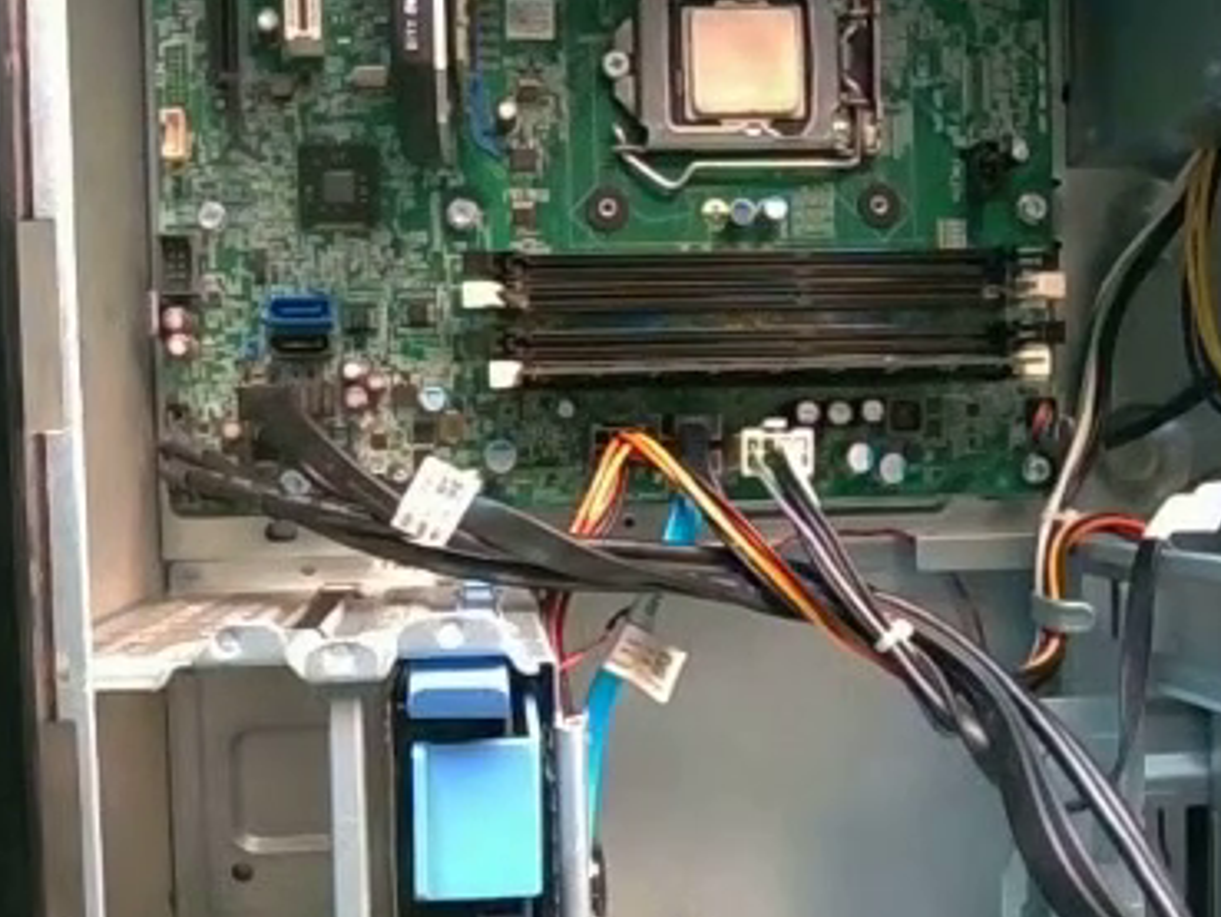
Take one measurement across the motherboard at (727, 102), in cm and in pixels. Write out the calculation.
True span ≈ 24.5 cm
Edges: (157, 102), (1053, 102)
Span in pixels = 1053 − 157 = 896 px
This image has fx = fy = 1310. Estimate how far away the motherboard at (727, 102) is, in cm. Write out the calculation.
Distance = focal length × true span ÷ span in pixels = 1310 × 24.5 ÷ 896 = 35.8 cm
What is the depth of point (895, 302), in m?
0.355
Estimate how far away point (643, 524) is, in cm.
36.6
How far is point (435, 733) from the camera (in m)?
0.219
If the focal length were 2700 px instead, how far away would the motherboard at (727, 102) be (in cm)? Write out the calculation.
Distance = focal length × true span ÷ span in pixels = 2700 × 24.5 ÷ 896 = 73.8 cm
